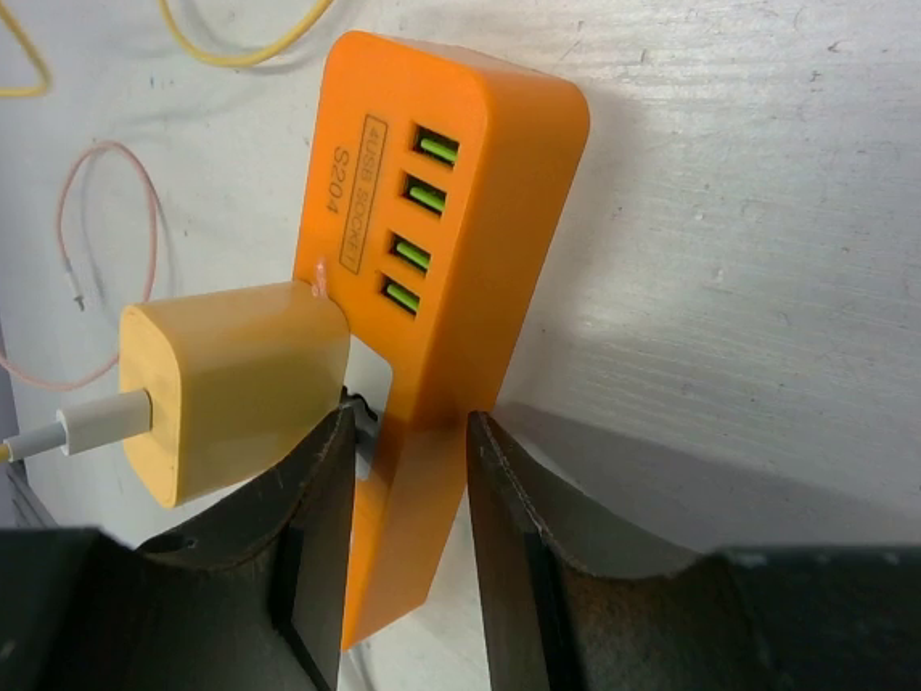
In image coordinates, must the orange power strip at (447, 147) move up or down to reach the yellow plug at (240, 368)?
down
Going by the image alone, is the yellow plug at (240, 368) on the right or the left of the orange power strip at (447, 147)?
left
